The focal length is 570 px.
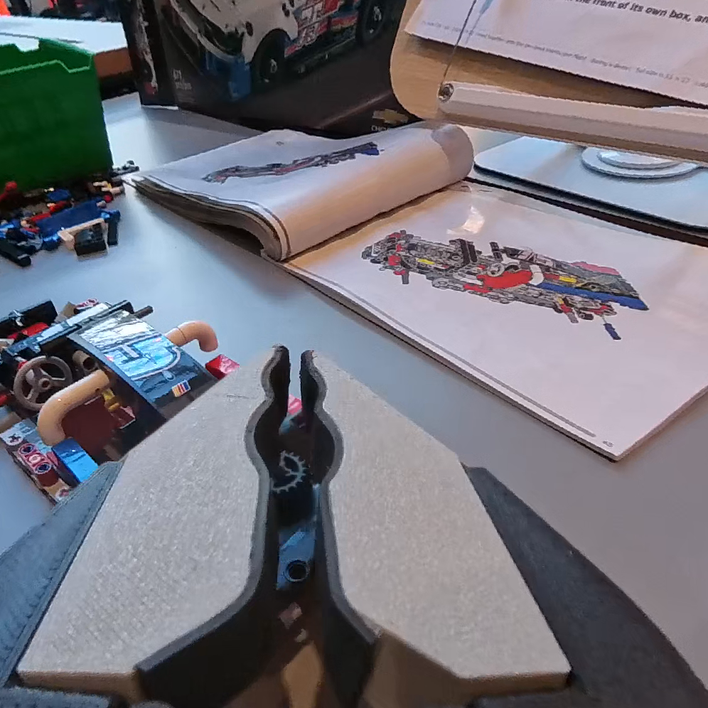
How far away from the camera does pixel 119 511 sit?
3.18 inches

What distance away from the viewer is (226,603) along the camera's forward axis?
0.068m

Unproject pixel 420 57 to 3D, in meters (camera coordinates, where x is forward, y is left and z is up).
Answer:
(0.475, -0.045, 0.224)

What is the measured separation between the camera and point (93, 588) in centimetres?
6.8

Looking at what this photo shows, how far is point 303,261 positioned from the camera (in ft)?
1.301

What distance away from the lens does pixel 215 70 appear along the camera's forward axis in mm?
714

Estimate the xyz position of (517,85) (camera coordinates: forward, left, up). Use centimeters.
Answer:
(42.8, -10.6, 18.0)

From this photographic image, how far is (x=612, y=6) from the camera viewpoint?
39.2cm

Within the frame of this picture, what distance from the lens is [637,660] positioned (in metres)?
0.067

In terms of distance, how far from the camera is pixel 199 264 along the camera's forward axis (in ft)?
1.346

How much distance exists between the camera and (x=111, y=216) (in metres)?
0.479

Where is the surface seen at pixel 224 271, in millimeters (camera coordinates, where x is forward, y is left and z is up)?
(399, 94, 56)
